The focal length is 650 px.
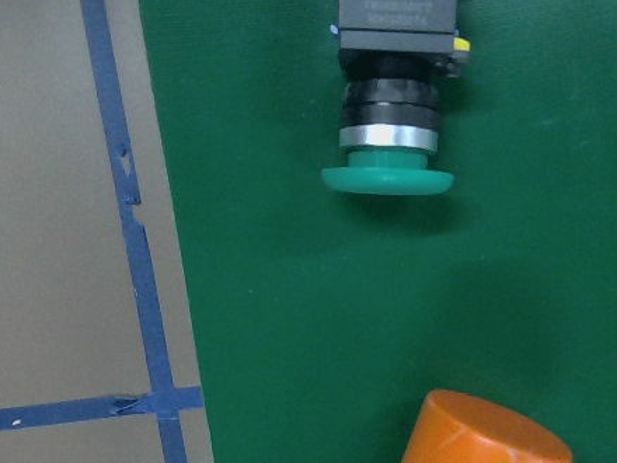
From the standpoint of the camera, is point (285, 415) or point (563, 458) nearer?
point (563, 458)

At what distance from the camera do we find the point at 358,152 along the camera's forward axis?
0.188m

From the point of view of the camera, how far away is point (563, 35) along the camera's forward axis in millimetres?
199

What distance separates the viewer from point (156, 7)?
0.669ft

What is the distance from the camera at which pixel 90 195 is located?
11.17 inches

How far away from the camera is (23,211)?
28.6cm

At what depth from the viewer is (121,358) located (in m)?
0.289

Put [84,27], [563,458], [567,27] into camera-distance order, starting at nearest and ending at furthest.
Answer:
[563,458], [567,27], [84,27]

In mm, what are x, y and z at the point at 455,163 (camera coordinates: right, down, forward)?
(46, -21, 203)

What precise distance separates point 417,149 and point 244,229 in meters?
0.061

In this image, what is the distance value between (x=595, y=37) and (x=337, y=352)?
127mm

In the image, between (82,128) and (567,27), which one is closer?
(567,27)

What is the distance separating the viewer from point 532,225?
20.3 cm

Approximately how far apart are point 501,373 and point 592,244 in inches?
1.99

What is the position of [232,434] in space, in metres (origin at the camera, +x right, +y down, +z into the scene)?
(-0.025, 0.067, 0.212)

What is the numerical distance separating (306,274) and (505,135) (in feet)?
0.250

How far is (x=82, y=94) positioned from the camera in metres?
0.281

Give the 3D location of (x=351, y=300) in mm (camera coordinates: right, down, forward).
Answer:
(14, 22, 208)

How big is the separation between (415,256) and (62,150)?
0.165m

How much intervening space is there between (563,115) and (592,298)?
59mm

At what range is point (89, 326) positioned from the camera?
0.947ft

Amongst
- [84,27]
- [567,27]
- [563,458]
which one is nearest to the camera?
[563,458]
